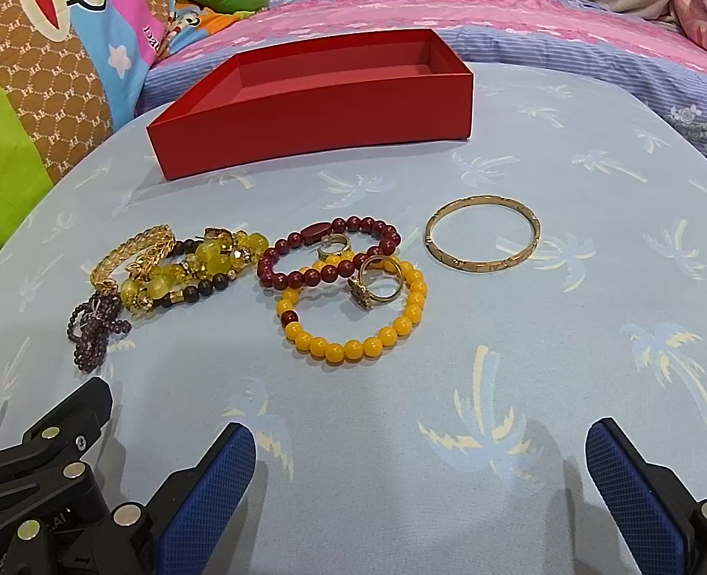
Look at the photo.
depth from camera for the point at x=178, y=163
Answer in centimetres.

29.2 centimetres, roughly.

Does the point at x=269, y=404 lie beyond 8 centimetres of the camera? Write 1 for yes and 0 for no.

1

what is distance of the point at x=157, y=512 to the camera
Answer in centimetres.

It's about 7.1 centimetres away.

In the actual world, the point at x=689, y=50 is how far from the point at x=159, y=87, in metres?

1.104 metres or so.

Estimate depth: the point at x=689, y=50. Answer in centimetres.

60.1 centimetres, roughly.

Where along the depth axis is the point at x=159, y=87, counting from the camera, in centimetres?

The depth is 55.5 centimetres.

